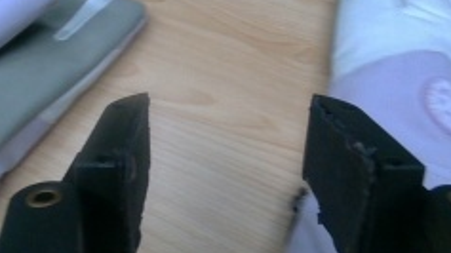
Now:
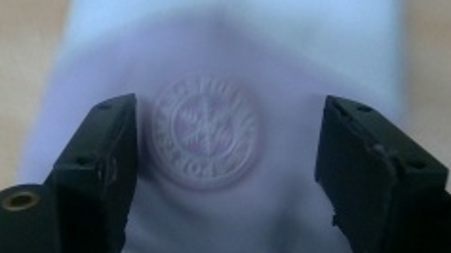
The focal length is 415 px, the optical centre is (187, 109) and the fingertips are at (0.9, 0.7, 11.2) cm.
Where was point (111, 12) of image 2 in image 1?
[420, 36]
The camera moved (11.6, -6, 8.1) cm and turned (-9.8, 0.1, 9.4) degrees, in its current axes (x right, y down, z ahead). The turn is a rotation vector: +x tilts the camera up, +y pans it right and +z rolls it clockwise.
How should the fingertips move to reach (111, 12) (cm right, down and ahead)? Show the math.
Same point in image 1: (420, 36)
Lens distortion: small
Without the rotation = (420, 36) rotated by (9.8, -0.1, -9.4) degrees = (410, -80)
Shift in x = 410 - 111 = 299 px
Pixels from centre = 410 - 187 = 223 px
Depth = (focal length * move right - pixels from centre * move ahead) / shift = (415 * 11.6 - 223 * 8.1) / 299 = (4814 - 1806.3) / 299 = 3007.7 / 299 = 10.1 cm
Right of the camera = (x - centre x) * depth / focal length = (111 - 187) * 10.1 / 415 = -1.8 cm
Down from the camera = (y - centre y) * depth / focal length = (12 - 109) * 10.1 / 415 = -2.4 cm
Offset = (right, down, depth) - fingertips = (-1.8, -2.4, 10.1) - (0.9, 0.7, 11.2) = (-2.7, -3.1, -1.1) cm
Between the fingers? no
